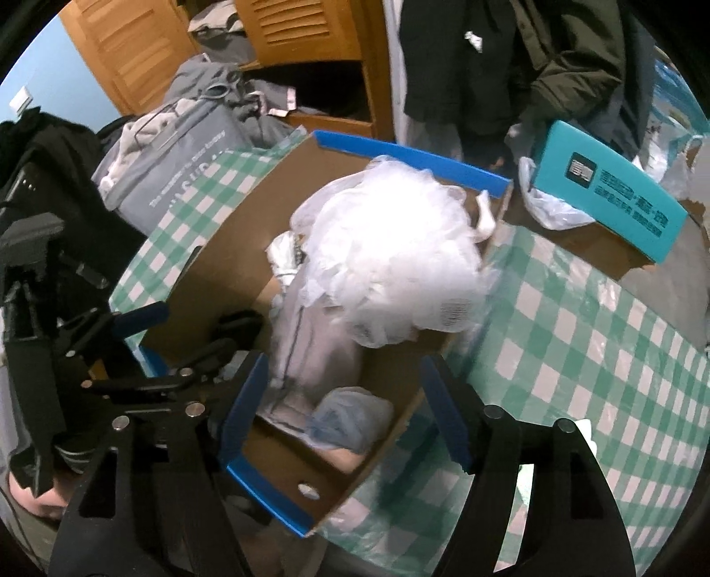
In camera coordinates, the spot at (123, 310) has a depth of 382 millimetres.
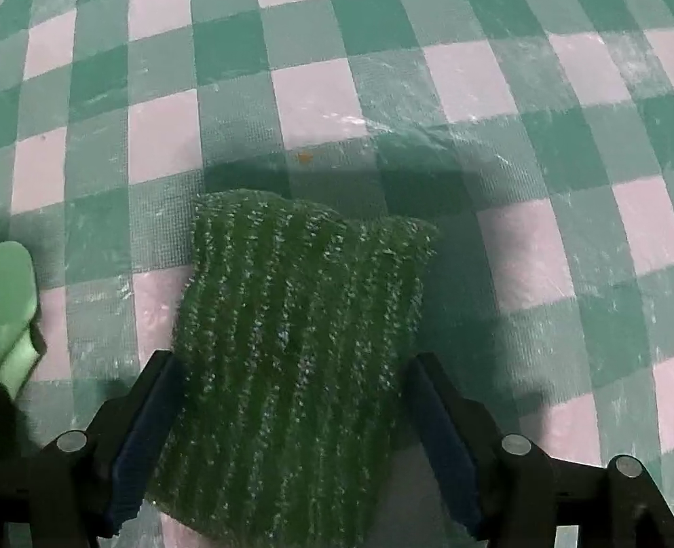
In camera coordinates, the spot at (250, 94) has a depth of 143 millimetres.
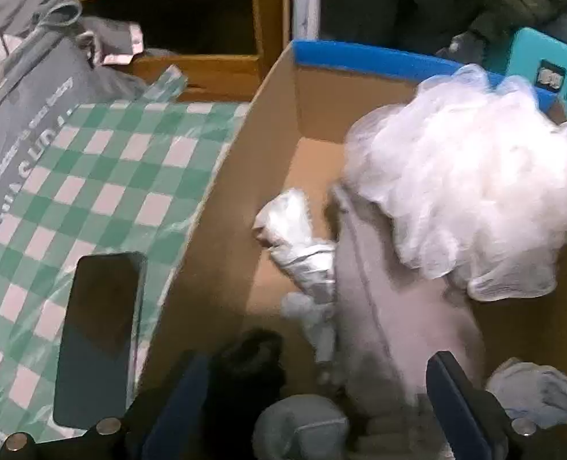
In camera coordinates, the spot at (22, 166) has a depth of 364 millimetres.
